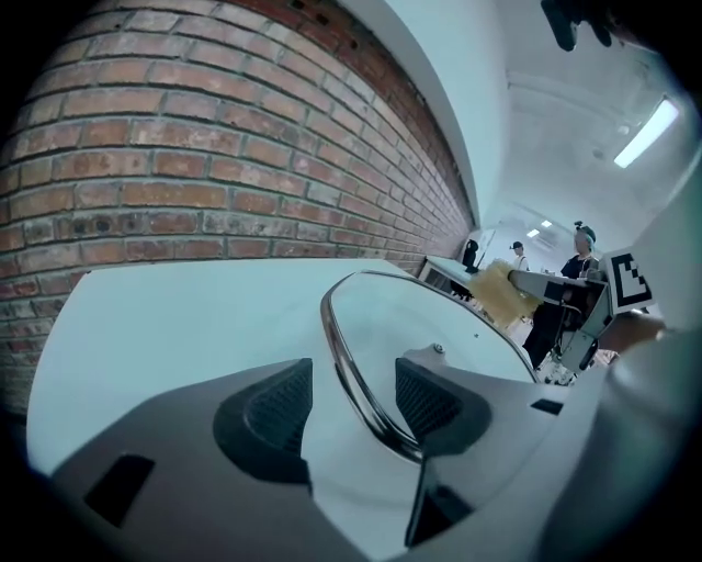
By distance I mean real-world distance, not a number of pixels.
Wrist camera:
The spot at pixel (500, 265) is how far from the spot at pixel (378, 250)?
approx. 630 mm
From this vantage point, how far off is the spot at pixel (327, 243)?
approx. 556 mm
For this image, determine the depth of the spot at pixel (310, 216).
approx. 462 mm
